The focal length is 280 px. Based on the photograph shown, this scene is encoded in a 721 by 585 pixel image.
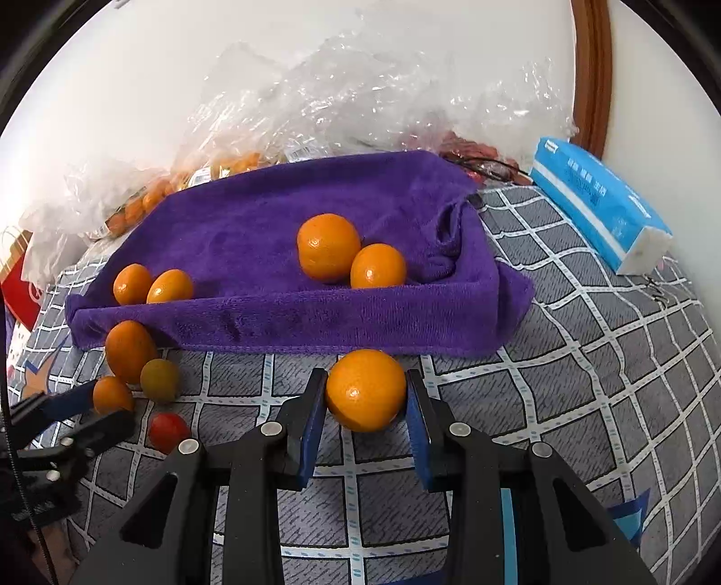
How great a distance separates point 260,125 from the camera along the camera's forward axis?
0.972 ft

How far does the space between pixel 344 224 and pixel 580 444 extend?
174mm

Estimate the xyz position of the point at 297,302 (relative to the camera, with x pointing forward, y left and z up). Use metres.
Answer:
(0.126, 0.032, 0.002)

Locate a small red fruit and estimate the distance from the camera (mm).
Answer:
(167, 431), 99 mm

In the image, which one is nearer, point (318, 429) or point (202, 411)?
point (318, 429)

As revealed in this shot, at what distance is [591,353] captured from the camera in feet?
0.380

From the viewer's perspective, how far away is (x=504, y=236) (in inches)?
7.86

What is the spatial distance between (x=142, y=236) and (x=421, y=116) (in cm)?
32.9

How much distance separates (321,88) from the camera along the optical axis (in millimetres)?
245

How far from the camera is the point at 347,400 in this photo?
96mm

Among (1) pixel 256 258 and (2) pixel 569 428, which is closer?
(2) pixel 569 428

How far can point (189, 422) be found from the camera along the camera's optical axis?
0.121m

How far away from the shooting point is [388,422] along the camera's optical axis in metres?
0.100

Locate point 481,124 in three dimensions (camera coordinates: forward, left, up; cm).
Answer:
(29.5, -15.7, 24.8)

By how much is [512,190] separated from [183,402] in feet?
1.062

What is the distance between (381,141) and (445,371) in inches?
10.30

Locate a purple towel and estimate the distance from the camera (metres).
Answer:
[288,212], 0.247 metres

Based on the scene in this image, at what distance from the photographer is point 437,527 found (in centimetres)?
8.2

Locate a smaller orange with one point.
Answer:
(110, 394)

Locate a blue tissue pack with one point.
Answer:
(599,212)

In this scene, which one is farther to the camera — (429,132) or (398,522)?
(429,132)
